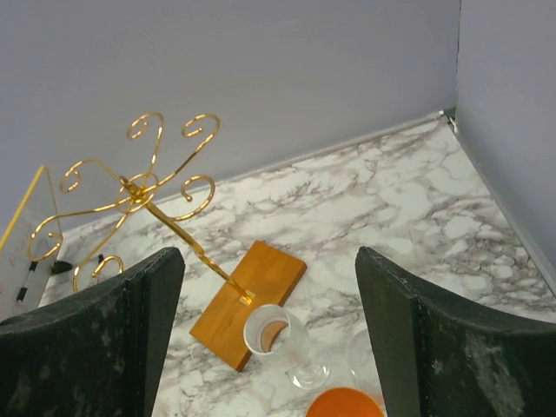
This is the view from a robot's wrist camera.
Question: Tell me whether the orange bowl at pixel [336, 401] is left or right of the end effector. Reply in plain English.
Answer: Right, no doubt.

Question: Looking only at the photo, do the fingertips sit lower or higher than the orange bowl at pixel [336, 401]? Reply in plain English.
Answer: The fingertips are higher in the photo.

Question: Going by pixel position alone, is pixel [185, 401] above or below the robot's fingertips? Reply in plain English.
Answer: Pixel [185, 401] appears below the robot's fingertips in the image.

